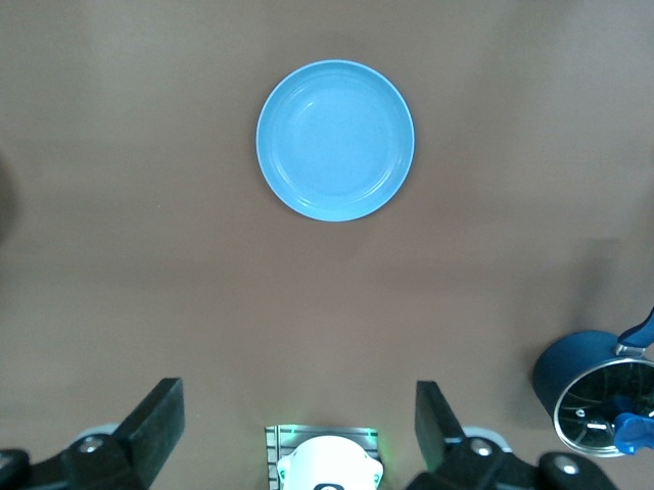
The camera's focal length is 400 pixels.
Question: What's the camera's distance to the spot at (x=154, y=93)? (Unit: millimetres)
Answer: 504 mm.

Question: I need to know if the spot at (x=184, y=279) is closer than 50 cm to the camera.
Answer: No

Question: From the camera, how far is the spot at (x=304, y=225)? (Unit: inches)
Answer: 21.9 in.

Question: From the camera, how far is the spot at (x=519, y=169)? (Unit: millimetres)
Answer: I'd estimate 522 mm.

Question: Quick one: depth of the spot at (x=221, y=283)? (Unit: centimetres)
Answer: About 59.1 cm.

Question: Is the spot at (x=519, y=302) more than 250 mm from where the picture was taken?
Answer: Yes

